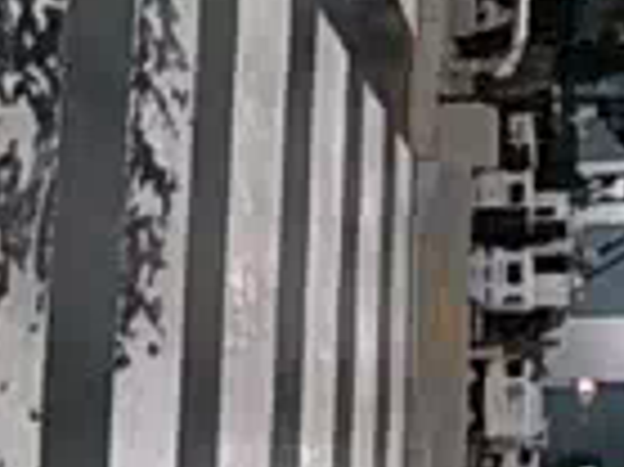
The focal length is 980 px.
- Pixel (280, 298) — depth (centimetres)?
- 371.8 centimetres
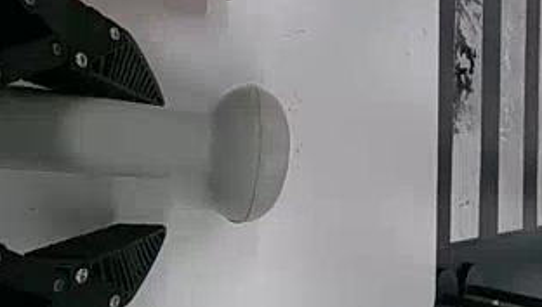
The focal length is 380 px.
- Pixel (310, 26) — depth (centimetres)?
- 29.0 centimetres
